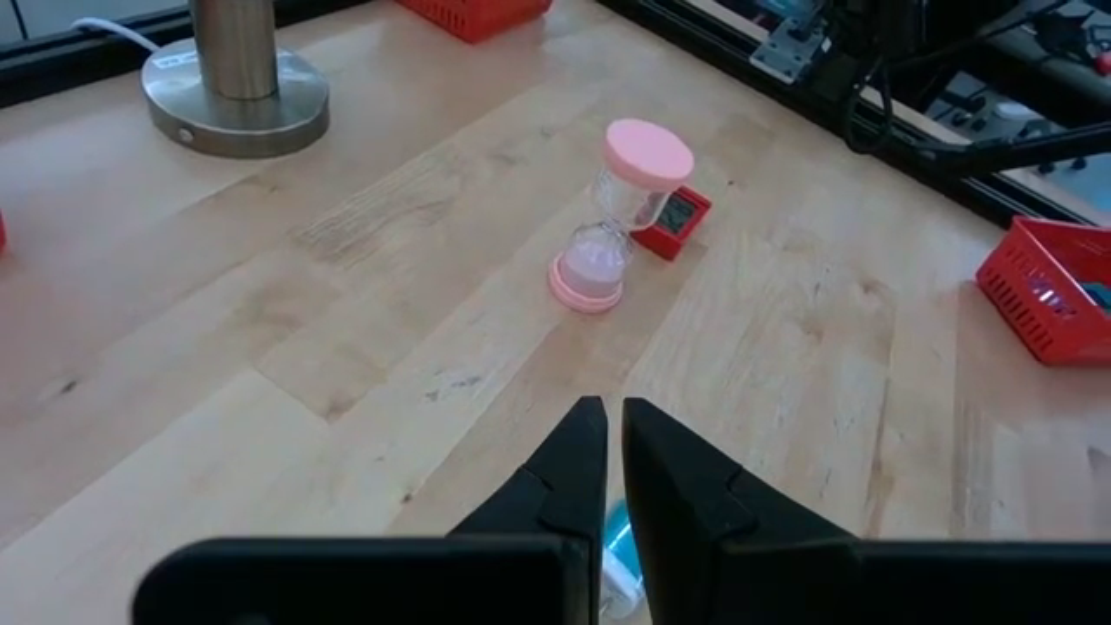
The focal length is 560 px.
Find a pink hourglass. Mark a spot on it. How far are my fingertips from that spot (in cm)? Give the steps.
Where the fingertips would meet: at (612, 416), depth ≈ 11.0 cm
Pink hourglass: at (650, 158), depth ≈ 25.5 cm
Forward = object depth - fingertip depth = 25.5 - 11.0 = 14.5 cm
Right of the fingertips ≈ 3.1 cm
Down from the fingertips ≈ -9.1 cm
Total distance = √(forward² + right² + down²) = √(14.5² + 3.1² + (-9.1)²) = 17.4 cm
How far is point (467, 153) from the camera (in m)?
0.38
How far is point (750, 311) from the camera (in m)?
0.36
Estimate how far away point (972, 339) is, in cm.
41.2
